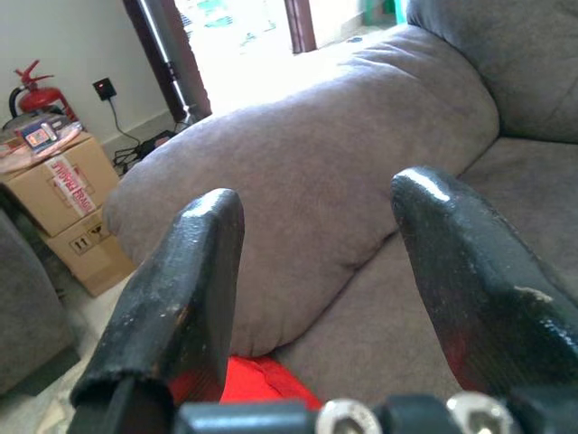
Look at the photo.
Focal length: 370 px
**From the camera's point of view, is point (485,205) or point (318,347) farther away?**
Ranking point (318,347) and point (485,205) by depth, the farther comes out as point (318,347).

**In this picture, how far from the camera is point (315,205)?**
The estimated depth of point (315,205) from the camera is 370 mm.

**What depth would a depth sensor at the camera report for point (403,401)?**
The z-distance from the camera to point (403,401) is 51 mm.

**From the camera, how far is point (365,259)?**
In camera coordinates, point (365,259) has a depth of 399 mm.

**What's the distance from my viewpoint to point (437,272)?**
Measured from the camera, point (437,272) is 76 mm away.

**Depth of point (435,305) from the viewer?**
From where the picture was taken, point (435,305) is about 81 mm away.

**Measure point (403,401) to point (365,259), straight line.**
Point (403,401) and point (365,259) are 356 mm apart.

